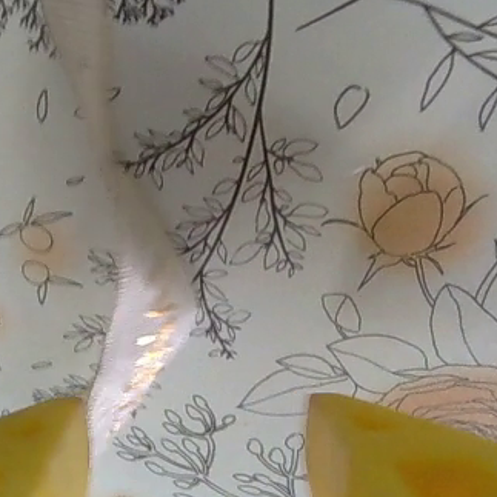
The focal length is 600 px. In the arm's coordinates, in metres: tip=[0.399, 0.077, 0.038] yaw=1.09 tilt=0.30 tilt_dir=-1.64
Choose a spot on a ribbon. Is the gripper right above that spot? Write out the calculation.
Ribbon: at (71, 28)
Where the gripper would land: (232, 314)
Offset right in the picture ~ -0.026 m
Offset up in the picture ~ 0.053 m
Picture right, in the arm's axes = (cos(yaw), sin(yaw)) = (cos(1.09), sin(1.09)) = (0.462, 0.887)
Picture up, in the arm's axes = (-sin(yaw), cos(yaw)) = (-0.887, 0.462)
Move = offset right * picture right + offset up * picture up = -0.026 * (0.462, 0.887) + 0.053 * (-0.887, 0.462) = (-0.059, 0.001) m
Target = tip + move = (0.399, 0.077) + (-0.059, 0.001) = (0.340, 0.078) m
Distance to move = sqrt((-0.059)**2 + 0.001**2) = 0.059 m
Lined up (within 0.02 m)? 0.059 >= 0.02, so no
